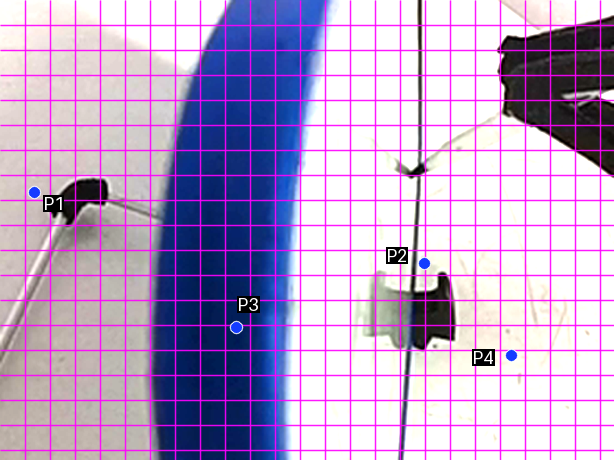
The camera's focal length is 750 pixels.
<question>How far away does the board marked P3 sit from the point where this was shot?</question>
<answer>I'd say 4.6 centimetres.</answer>
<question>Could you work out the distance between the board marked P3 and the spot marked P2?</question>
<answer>About 32.7 centimetres, straight-line.</answer>
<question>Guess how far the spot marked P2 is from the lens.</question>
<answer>I'd estimate 36.6 centimetres.</answer>
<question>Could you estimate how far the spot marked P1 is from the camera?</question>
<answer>Looks like 29.1 centimetres.</answer>
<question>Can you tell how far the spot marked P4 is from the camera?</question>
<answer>Its depth is about 35.0 centimetres.</answer>
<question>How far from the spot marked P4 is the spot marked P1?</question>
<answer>I get 23.1 centimetres.</answer>
